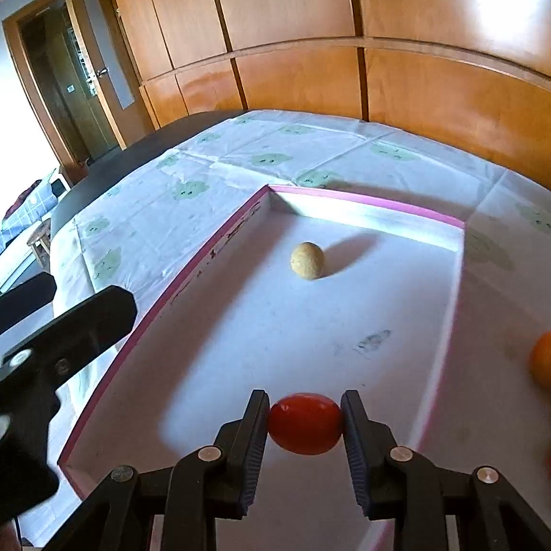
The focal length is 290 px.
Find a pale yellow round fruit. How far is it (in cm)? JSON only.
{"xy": [306, 261], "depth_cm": 20.3}
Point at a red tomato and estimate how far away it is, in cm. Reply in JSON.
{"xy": [303, 423], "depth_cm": 10.2}
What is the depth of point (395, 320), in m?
0.19
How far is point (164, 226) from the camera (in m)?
0.31
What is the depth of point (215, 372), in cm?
18.6
